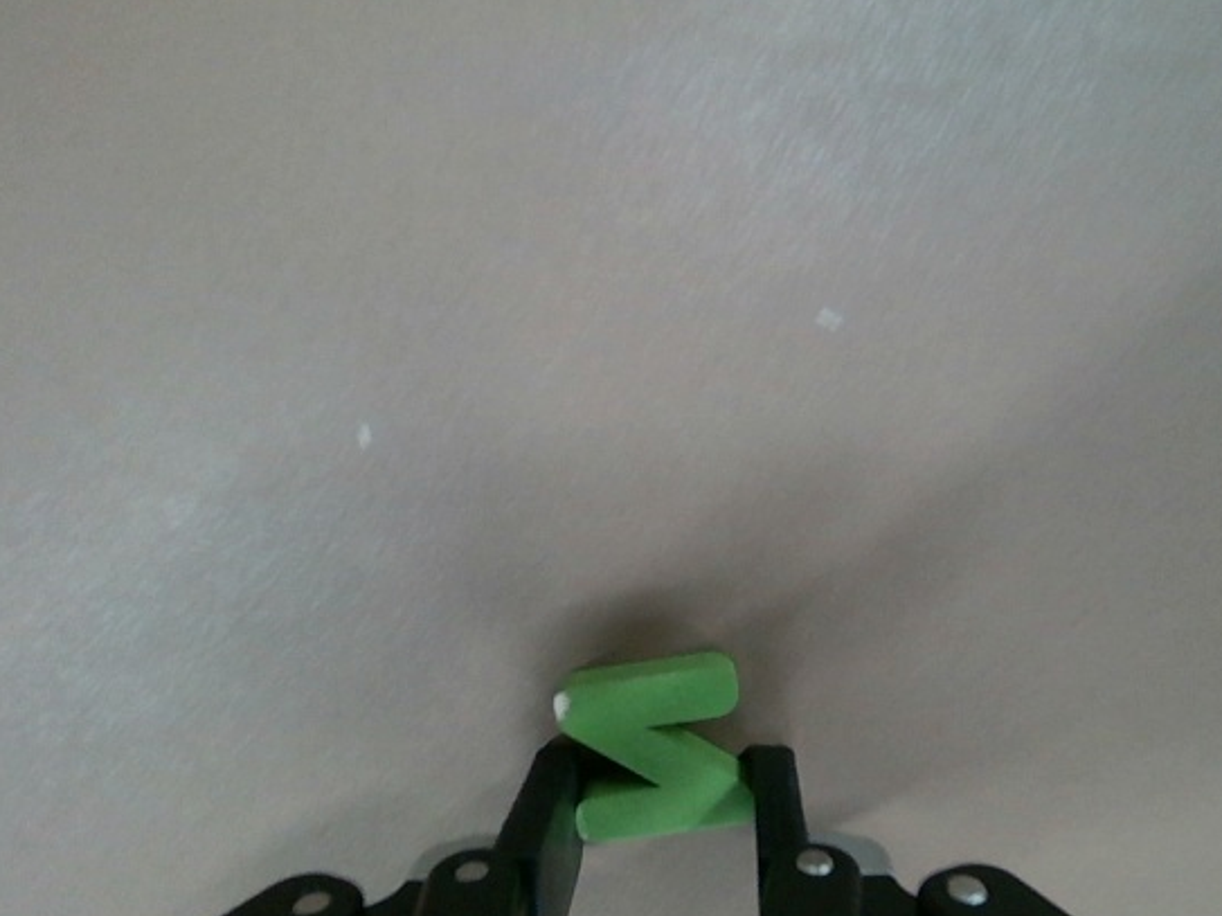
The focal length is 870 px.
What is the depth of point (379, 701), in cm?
15.5
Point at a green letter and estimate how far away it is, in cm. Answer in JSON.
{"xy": [653, 750], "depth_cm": 14.8}
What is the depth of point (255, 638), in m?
0.15
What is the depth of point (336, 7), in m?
0.14
